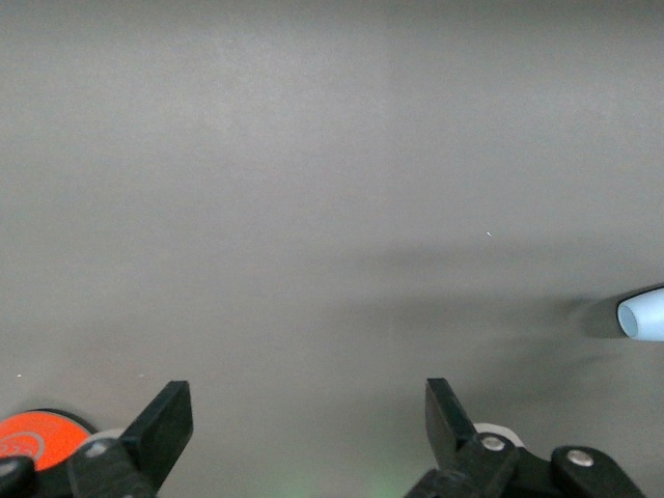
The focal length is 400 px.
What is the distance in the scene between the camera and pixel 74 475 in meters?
0.098

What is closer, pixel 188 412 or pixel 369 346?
pixel 188 412

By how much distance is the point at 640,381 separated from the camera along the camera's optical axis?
1.982ft

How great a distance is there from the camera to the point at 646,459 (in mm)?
636

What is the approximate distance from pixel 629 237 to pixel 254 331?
0.543m

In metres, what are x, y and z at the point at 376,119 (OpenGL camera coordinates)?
(0.052, 0.171, -0.514)

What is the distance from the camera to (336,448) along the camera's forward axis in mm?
630

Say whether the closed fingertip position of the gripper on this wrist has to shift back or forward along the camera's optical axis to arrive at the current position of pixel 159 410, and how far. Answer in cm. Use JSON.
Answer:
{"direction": "back", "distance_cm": 3.7}

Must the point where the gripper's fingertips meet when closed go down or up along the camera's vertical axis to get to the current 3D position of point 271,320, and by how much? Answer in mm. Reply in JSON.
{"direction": "down", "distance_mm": 34}

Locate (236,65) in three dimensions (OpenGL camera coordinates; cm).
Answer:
(-12.4, 23.4, -49.8)

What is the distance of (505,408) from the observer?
0.615 metres

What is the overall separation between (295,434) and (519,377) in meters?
0.354

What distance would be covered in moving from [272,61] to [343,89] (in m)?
0.095

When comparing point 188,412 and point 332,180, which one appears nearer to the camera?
point 188,412

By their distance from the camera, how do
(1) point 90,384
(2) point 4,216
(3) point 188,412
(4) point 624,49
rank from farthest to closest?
1. (1) point 90,384
2. (2) point 4,216
3. (4) point 624,49
4. (3) point 188,412

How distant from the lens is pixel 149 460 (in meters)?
0.118

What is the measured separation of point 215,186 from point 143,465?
1.494 feet

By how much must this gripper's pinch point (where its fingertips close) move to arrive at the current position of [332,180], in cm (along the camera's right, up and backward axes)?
(0.7, 15.9, -36.8)

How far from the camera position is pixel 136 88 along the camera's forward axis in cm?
50.3

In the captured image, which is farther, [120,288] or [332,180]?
[120,288]

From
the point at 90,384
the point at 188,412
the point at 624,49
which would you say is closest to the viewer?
the point at 188,412

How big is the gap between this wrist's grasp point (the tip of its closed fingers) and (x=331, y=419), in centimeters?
49.3

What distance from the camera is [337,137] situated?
1.703ft

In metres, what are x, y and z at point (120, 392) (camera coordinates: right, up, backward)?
(-0.326, -0.212, -0.606)

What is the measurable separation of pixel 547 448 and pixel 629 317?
247 millimetres

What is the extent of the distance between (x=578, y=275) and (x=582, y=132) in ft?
0.643

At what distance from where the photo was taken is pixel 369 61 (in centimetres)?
49.8
